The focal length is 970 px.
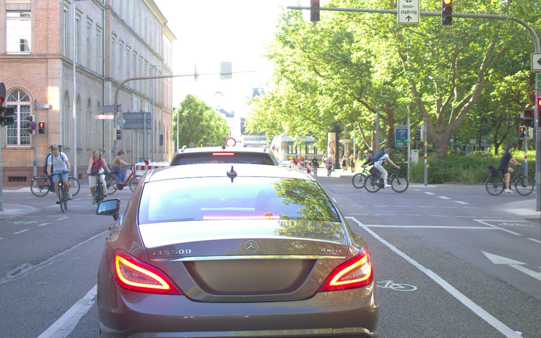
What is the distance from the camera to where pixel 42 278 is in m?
12.0

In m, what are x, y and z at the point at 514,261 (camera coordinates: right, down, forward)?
(3.63, 1.41, 14.26)

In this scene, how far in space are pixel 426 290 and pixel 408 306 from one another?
1354 millimetres

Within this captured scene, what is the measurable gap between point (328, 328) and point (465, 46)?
5088 cm

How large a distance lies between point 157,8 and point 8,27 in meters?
32.9

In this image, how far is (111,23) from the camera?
56.3 m

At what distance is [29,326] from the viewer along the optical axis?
29.0ft

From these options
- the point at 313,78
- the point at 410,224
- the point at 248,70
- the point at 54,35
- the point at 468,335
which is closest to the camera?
the point at 468,335

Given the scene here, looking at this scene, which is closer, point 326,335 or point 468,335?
point 326,335

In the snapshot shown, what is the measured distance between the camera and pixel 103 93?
53.7 m

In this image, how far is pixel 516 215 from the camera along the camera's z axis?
84.9ft

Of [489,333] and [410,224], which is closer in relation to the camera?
[489,333]

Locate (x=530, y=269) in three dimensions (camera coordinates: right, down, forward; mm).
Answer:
(3600, 1423, 13281)

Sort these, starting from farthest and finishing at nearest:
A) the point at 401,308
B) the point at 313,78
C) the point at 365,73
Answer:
the point at 313,78 → the point at 365,73 → the point at 401,308

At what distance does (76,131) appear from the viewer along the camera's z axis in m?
46.9

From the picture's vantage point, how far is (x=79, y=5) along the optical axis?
4683 cm

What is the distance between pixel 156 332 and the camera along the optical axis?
563cm

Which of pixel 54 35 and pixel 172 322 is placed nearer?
pixel 172 322

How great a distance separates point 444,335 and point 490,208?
20722 millimetres

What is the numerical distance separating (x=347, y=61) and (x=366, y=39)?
353 inches

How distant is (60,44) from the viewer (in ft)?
145

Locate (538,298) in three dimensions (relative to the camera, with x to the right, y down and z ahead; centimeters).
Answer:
(296, 145, 1059)

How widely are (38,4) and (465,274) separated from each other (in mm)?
35609
